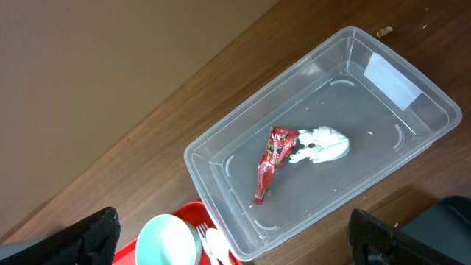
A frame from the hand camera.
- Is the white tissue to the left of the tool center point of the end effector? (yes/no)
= No.
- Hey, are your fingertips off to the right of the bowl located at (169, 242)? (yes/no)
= Yes.
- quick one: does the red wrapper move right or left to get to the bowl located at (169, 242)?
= left
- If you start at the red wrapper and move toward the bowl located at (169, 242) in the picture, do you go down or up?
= down
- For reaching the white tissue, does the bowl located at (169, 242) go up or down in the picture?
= up
